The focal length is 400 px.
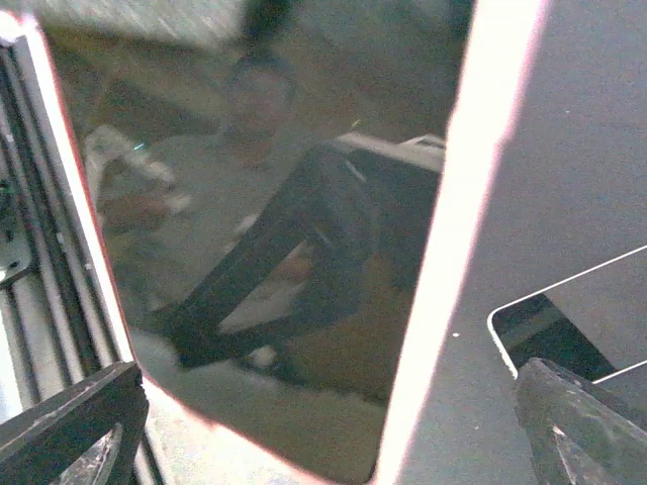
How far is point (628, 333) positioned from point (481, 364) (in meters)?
0.107

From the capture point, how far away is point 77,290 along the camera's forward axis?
370 mm

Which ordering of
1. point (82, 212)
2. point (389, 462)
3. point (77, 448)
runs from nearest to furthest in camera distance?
point (77, 448) → point (389, 462) → point (82, 212)

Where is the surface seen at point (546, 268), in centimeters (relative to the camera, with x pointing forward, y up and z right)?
(31.0, -1.9, 17.9)

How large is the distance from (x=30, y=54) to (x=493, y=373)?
0.642 m

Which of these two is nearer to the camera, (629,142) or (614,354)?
(614,354)

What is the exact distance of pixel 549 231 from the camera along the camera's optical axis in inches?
12.60

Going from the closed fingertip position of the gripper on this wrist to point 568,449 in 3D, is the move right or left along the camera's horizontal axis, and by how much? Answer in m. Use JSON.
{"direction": "right", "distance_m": 0.048}

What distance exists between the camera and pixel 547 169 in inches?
13.37

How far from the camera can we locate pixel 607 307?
29.2 cm

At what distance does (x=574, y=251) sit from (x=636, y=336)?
0.239ft

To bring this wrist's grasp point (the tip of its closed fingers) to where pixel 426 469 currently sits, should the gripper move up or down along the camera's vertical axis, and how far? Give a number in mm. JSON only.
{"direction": "down", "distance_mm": 125}

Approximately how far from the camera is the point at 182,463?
0.982 feet

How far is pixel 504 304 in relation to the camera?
0.305 meters

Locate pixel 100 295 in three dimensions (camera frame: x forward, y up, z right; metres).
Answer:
(0.363, -0.048, -0.202)

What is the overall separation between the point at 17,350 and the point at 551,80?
553 millimetres

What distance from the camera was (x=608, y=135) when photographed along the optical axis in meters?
0.342

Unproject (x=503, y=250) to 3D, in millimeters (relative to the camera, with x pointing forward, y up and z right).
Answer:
(320, -5, 150)

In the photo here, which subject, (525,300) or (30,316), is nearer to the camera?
(525,300)

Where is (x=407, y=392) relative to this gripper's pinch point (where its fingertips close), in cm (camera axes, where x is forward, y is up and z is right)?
(19.8, -7.8, 6.3)

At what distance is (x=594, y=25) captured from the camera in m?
0.385

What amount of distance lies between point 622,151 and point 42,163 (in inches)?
22.64

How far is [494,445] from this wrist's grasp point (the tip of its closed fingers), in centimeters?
23.9

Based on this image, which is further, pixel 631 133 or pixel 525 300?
pixel 631 133

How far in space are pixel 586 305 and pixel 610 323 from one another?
0.062 ft

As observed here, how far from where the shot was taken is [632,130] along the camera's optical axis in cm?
34.0

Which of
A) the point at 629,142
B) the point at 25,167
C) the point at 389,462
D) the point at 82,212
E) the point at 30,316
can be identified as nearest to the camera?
the point at 389,462
